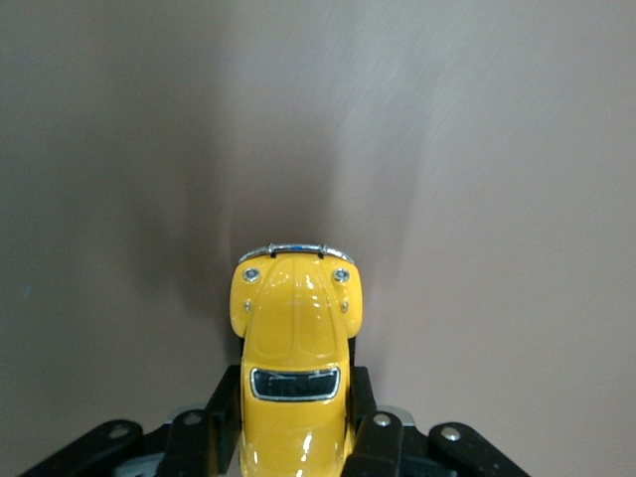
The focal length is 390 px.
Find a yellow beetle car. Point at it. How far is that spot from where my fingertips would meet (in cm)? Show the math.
Where the fingertips would meet: at (296, 388), depth ≈ 16.4 cm
Yellow beetle car: at (296, 292), depth ≈ 12.5 cm
Forward = object depth - fingertip depth = 12.5 - 16.4 = -3.9 cm
Right of the fingertips ≈ 0.2 cm
Down from the fingertips ≈ -4.6 cm
Straight-line distance = √(forward² + right² + down²) = √((-3.9)² + 0.2² + (-4.6)²) = 6.0 cm
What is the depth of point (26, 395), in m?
0.165
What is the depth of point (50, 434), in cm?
17.0
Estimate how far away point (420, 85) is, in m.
0.143
